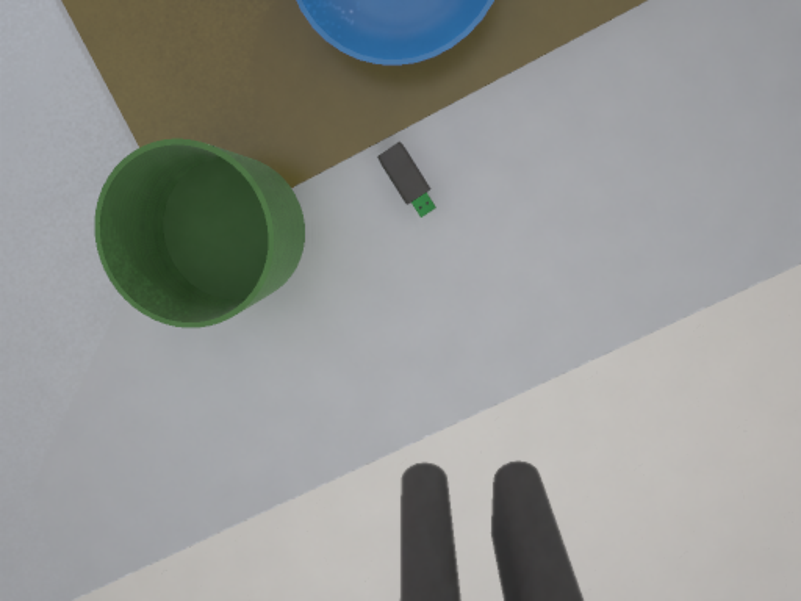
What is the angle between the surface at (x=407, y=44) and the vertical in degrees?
46
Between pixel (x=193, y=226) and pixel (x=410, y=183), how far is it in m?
0.151
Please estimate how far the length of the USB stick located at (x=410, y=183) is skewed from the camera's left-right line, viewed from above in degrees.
57
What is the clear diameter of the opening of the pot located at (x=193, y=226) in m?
0.099
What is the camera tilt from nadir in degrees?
12
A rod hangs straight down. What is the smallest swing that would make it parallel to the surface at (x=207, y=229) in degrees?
90
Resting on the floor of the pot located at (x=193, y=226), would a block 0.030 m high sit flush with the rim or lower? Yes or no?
Yes.
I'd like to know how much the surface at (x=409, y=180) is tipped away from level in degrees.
0
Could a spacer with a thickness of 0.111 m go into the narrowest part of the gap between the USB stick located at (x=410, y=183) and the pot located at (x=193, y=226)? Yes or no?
No.
